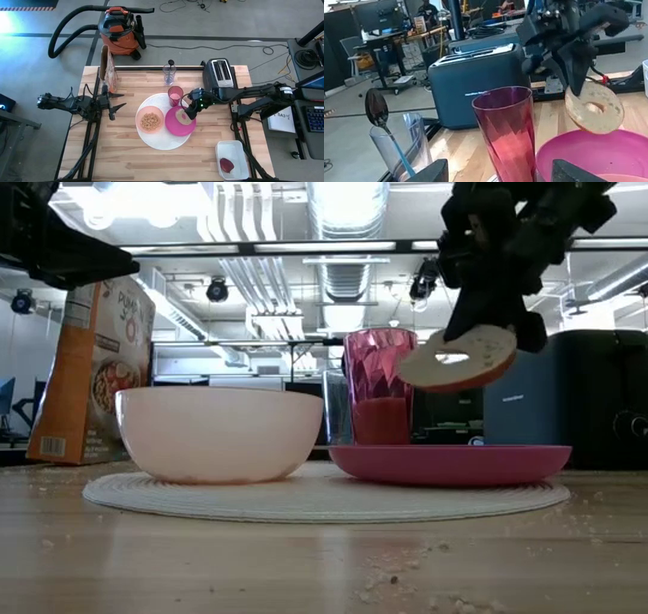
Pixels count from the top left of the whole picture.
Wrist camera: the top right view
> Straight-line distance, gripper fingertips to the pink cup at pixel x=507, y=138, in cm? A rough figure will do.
27 cm, roughly.
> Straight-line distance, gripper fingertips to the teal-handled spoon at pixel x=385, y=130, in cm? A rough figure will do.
34 cm, roughly.
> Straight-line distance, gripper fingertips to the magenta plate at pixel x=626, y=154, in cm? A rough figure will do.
42 cm, roughly.
